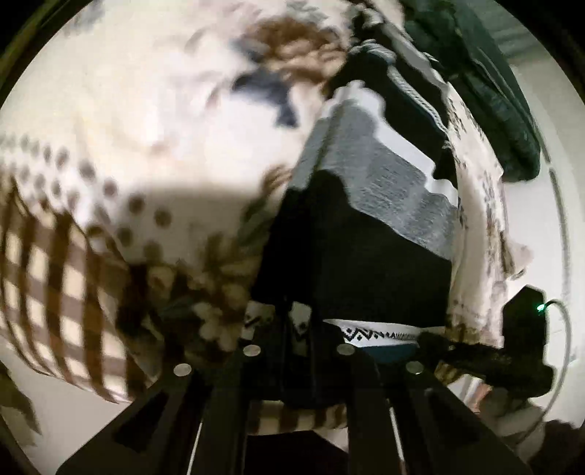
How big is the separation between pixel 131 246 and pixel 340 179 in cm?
13.7

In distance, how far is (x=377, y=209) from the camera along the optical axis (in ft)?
0.52

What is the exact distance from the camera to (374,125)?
0.527 feet

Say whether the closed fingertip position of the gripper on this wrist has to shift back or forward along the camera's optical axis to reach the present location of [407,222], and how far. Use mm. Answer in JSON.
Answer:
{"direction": "forward", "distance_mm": 40}

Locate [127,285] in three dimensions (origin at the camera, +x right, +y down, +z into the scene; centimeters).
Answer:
(-8.7, 1.9, 9.3)

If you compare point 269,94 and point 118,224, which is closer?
point 118,224

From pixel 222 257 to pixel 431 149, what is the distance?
231mm

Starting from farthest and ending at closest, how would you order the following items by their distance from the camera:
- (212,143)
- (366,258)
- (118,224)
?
1. (366,258)
2. (212,143)
3. (118,224)

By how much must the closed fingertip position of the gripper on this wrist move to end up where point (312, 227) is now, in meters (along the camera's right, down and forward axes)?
(0.012, -0.048, 0.009)

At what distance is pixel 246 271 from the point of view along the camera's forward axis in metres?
0.12

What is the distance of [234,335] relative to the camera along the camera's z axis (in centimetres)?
11.9

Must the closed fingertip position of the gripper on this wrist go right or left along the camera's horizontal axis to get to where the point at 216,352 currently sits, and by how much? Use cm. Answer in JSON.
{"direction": "left", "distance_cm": 4.3}

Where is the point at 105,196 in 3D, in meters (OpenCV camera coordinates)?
(-0.100, -0.028, 0.086)

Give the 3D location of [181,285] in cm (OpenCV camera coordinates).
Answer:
(-5.9, 1.9, 10.8)

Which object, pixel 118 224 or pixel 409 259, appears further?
pixel 409 259

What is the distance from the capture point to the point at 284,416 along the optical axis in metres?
0.12

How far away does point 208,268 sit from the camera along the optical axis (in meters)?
0.12

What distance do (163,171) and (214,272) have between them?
0.06 meters

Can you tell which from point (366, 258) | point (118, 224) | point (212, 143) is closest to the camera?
point (118, 224)

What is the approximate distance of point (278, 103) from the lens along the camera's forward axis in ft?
0.46

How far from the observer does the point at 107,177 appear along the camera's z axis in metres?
0.09

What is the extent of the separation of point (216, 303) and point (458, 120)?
0.64 m

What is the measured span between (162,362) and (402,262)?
17.9 centimetres

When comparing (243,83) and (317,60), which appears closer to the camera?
(243,83)

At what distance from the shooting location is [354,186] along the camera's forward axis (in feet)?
0.50

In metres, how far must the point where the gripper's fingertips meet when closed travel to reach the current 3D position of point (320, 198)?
0.07

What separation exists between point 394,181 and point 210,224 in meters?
0.14
